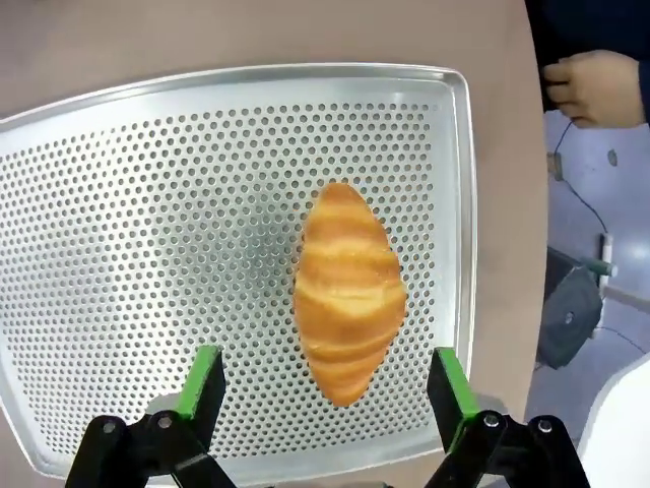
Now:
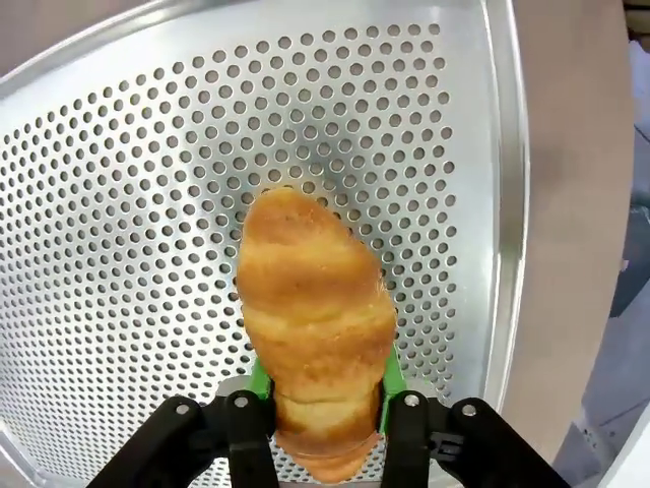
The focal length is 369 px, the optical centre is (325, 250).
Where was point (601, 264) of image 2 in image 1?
[531, 259]
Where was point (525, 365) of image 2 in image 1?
[484, 332]
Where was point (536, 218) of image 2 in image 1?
[483, 222]
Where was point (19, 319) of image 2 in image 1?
[98, 275]
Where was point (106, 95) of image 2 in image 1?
[232, 115]
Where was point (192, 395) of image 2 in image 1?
[244, 345]
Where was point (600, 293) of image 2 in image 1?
[533, 280]
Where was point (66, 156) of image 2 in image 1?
[192, 148]
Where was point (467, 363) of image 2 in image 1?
[444, 324]
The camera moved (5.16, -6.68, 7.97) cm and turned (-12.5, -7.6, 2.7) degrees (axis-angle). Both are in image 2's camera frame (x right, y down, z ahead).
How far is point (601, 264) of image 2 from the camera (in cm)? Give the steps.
In image 1: (531, 259)
Lens distortion: too large to triangulate
Estimated depth ≈ 16.4 cm
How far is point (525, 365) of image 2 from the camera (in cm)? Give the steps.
In image 1: (484, 332)
Lens distortion: too large to triangulate
Estimated depth ≈ 18.7 cm
